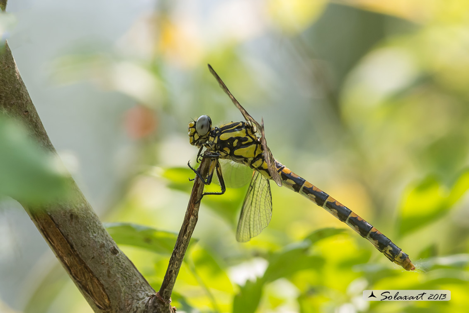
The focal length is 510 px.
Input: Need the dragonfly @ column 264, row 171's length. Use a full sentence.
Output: Measured end to end, the dragonfly @ column 264, row 171 is approximately 0.048 meters.
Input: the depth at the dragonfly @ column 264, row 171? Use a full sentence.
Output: The depth at the dragonfly @ column 264, row 171 is 0.092 meters.
